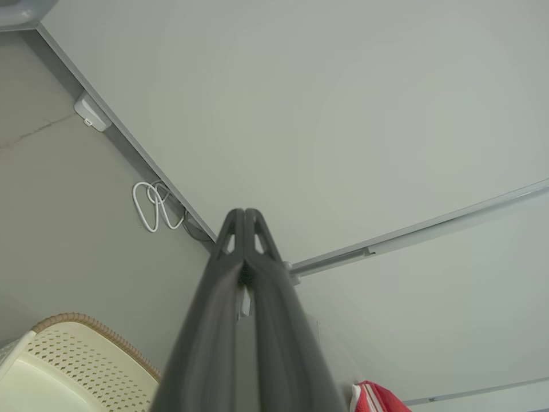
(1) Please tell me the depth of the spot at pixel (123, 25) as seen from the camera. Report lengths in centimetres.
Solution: 55.7 centimetres
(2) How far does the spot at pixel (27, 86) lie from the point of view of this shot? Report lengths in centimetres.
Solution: 55.2 centimetres
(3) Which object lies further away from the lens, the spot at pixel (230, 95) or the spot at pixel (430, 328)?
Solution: The spot at pixel (430, 328)
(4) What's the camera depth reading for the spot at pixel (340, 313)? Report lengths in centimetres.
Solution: 110.6 centimetres
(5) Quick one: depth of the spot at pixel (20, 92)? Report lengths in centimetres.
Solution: 53.3 centimetres
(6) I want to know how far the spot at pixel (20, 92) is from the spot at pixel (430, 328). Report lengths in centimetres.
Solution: 147.5 centimetres
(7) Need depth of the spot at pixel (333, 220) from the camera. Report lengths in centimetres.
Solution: 85.1 centimetres
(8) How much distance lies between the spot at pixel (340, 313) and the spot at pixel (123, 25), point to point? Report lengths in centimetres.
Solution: 113.2 centimetres
